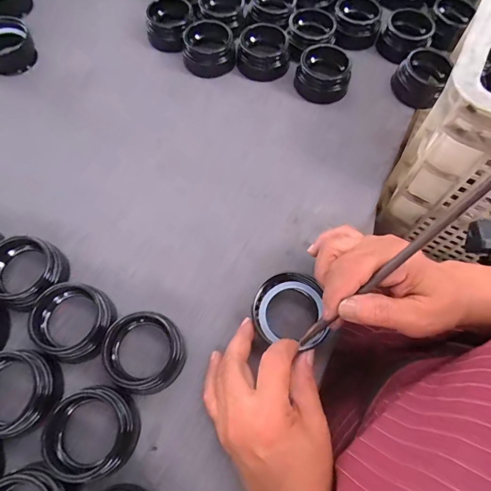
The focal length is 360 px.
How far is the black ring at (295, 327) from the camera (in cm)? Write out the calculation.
Edge pixels: (300, 273), (300, 350)
Real size ≈ 6.7 cm
Apparent size = 350 − 273 = 77 px
Depth = focal length × real size ÷ apparent size = 360 × 6.7 ÷ 77 = 31.3 cm
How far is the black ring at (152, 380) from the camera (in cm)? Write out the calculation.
Edge pixels: (101, 353), (187, 353)
Real size ≈ 7.4 cm
Apparent size = 187 − 101 = 86 px
Depth = focal length × real size ÷ apparent size = 360 × 7.4 ÷ 86 = 31.0 cm
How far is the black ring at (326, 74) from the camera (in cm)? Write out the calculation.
Edge pixels: (322, 44), (322, 104)
Real size ≈ 7.5 cm
Apparent size = 104 − 44 = 60 px
Depth = focal length × real size ÷ apparent size = 360 × 7.5 ÷ 60 = 45.0 cm
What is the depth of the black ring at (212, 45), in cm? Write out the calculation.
Edge pixels: (209, 20), (209, 78)
Real size ≈ 7.6 cm
Apparent size = 78 − 20 = 58 px
Depth = focal length × real size ÷ apparent size = 360 × 7.6 ÷ 58 = 47.2 cm
